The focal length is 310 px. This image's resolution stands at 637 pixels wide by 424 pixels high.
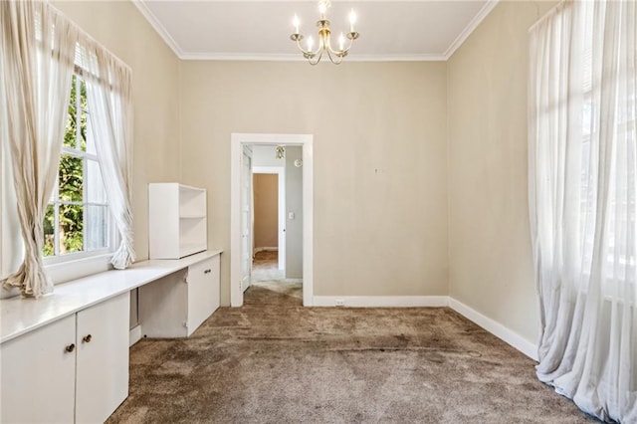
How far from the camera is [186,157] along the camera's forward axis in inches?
153

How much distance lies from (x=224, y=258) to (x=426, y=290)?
2613 mm

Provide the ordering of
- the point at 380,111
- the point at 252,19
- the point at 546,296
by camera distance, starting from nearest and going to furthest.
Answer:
the point at 546,296 → the point at 252,19 → the point at 380,111

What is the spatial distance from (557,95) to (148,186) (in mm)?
3563

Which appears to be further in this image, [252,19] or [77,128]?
[252,19]

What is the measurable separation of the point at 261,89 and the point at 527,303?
364 centimetres

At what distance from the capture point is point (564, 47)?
2061 millimetres

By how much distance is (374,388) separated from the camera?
2.08 m

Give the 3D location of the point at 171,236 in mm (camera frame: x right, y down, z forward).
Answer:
(-1492, 248, 3139)

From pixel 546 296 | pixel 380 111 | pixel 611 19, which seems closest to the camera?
pixel 611 19

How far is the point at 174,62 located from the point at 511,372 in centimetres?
460

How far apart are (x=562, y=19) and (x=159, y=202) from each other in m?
3.65

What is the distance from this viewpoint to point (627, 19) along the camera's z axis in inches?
64.8

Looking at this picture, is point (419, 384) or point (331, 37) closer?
point (419, 384)

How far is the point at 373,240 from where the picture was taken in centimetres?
397

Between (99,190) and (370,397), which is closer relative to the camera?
(370,397)

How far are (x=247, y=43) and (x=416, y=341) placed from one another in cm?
369

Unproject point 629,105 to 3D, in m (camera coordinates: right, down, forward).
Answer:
(1.65, -0.57, 1.64)

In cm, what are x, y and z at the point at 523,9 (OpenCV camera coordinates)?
(170, -168, 257)

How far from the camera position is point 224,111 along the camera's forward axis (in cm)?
391

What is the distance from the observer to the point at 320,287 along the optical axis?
13.0 ft

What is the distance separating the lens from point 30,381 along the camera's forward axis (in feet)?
4.25

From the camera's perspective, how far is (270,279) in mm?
5625
